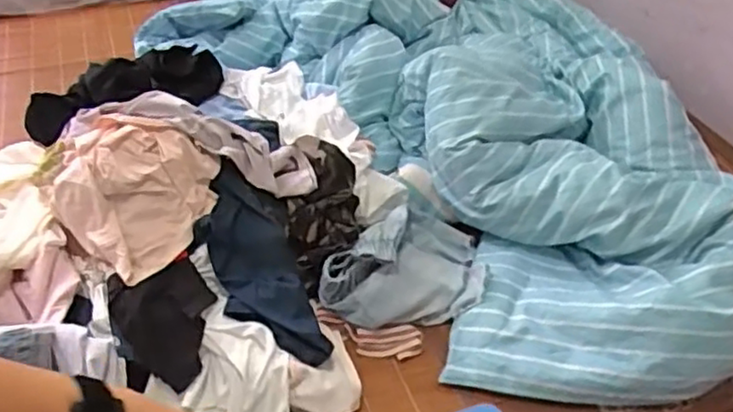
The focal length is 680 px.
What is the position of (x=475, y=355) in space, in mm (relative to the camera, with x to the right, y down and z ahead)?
(156, 216, 1034)

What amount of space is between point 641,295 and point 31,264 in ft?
2.969

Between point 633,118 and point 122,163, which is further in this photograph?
point 633,118

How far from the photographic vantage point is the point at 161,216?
1.034m

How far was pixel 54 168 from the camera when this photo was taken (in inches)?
43.53

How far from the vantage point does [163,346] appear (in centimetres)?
98.6

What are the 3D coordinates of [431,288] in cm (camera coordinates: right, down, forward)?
(10.0, 13.0, 111.0)

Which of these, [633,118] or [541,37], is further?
[541,37]

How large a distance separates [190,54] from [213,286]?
23.06 inches

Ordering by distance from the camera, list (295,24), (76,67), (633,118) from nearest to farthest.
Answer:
(633,118), (295,24), (76,67)

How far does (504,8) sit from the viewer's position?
1.550m

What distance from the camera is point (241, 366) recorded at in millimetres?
965

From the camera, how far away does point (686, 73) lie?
149.2 cm

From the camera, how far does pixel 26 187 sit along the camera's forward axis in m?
1.125

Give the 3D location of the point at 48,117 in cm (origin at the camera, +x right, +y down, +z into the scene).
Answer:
(-64.0, -17.8, 130.2)

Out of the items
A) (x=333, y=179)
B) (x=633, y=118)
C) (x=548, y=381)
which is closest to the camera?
(x=548, y=381)

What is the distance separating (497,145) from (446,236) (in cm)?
18.8

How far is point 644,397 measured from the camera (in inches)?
39.59

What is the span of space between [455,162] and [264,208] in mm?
322

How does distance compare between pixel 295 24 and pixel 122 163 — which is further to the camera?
pixel 295 24

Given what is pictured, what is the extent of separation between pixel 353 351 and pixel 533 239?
0.347 metres

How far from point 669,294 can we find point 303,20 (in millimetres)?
866

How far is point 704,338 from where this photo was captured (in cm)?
97.7
